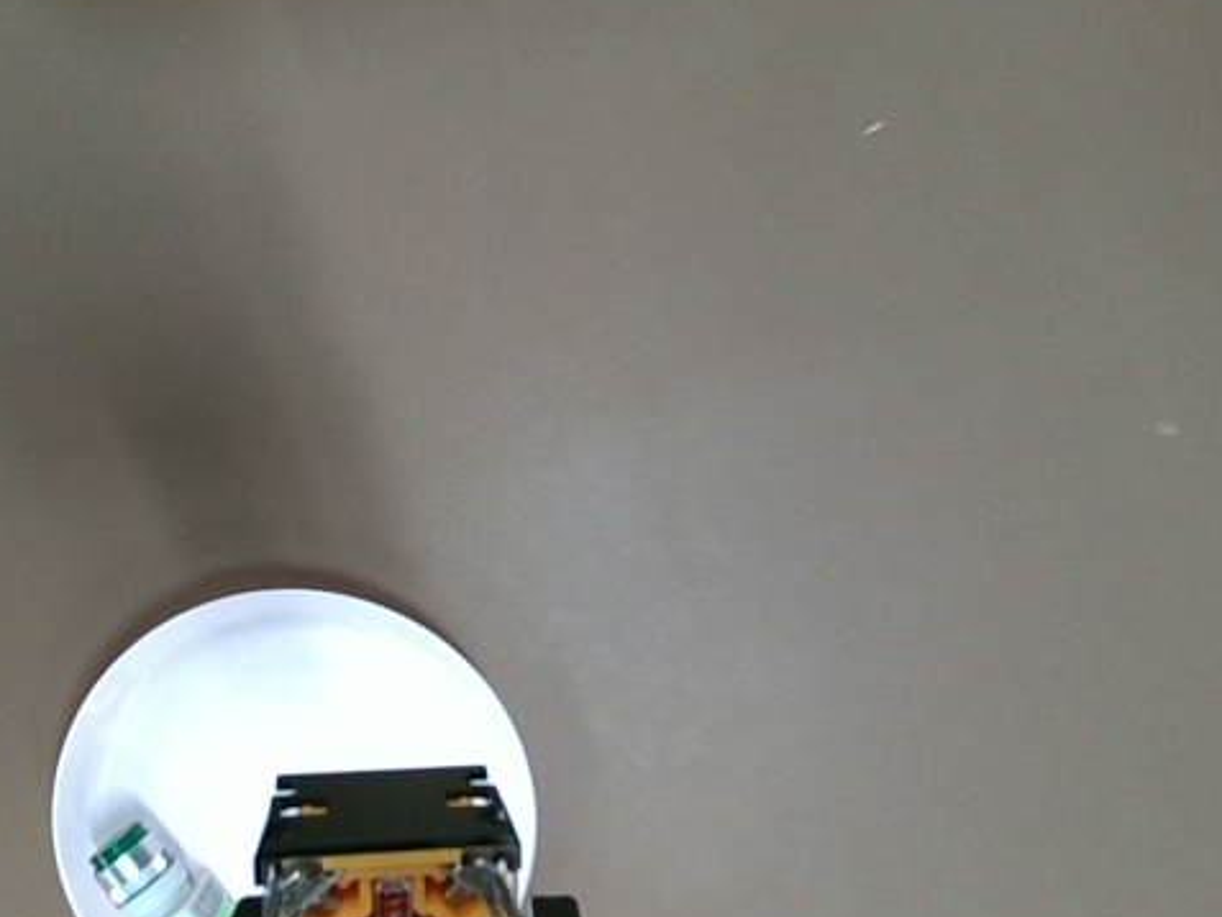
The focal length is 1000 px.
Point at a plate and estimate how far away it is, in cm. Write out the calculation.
Location: (257, 685)
Endpoints: (55, 831), (506, 711)
Size in pixels = sqrt((506 - 55)^2 + (831 - 711)^2) = 467 px
Actual size ≈ 17.7 cm
Distance from the camera = focal length * actual size / size in pixels = 1000 * 17.7 / 467 = 37.9 cm
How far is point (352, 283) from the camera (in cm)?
36.8
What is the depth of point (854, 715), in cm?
39.6
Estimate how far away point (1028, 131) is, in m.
0.370
